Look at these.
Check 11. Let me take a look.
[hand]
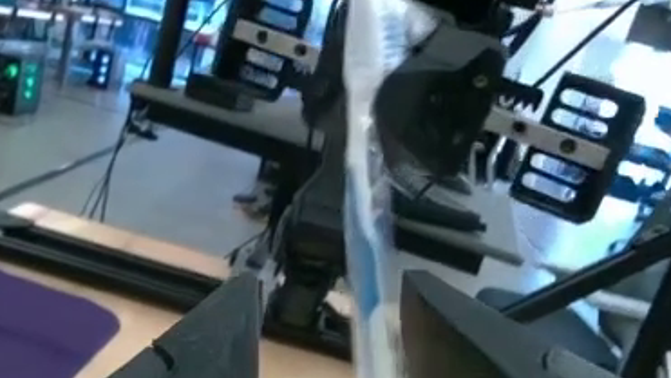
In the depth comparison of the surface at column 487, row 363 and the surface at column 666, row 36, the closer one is the surface at column 487, row 363.
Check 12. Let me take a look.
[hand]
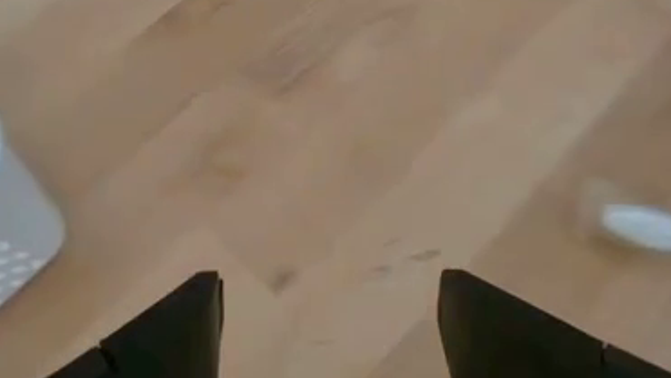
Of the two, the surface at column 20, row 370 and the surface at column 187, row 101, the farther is the surface at column 187, row 101.
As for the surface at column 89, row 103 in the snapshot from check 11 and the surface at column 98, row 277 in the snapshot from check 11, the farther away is the surface at column 89, row 103 in the snapshot from check 11.
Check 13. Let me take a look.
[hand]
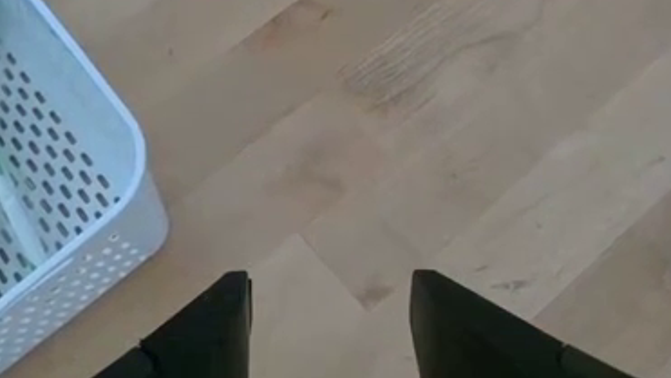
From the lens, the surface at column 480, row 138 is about 11.1 inches away.
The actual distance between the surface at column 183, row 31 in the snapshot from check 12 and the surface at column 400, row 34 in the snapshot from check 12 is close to 4.2 inches.
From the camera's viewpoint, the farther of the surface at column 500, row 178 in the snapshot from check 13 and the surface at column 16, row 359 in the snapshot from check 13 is the surface at column 500, row 178 in the snapshot from check 13.
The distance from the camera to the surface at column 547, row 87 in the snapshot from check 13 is 11.5 inches.
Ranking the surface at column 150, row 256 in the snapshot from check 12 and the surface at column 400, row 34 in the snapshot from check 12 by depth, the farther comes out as the surface at column 400, row 34 in the snapshot from check 12.
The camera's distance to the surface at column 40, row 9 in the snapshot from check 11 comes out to 181.2 inches.
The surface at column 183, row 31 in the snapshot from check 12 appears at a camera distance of 11.1 inches.
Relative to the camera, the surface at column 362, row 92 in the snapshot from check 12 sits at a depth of 10.9 inches.
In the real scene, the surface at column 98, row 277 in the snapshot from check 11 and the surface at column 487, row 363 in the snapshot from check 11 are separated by 23.2 inches, point to point.
